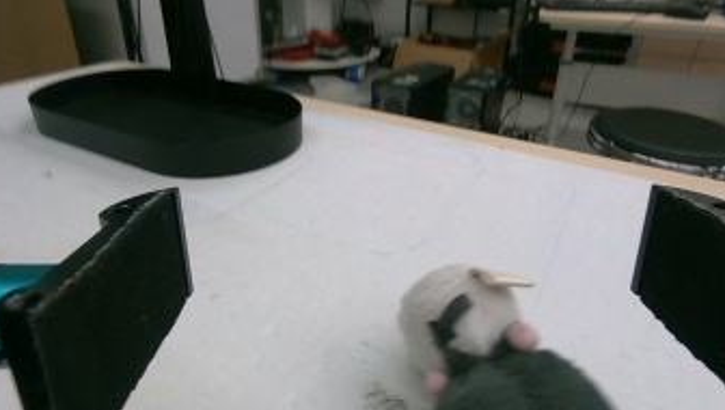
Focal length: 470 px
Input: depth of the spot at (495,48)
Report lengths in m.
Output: approximately 2.627m
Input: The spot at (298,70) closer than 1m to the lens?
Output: no
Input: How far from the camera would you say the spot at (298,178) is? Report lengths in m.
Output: approximately 0.371m
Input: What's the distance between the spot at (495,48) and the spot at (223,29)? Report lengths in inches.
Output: approximately 58.6in
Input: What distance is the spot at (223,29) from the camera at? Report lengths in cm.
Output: approximately 233.8cm
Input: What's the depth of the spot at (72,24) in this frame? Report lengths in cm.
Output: approximately 206.7cm
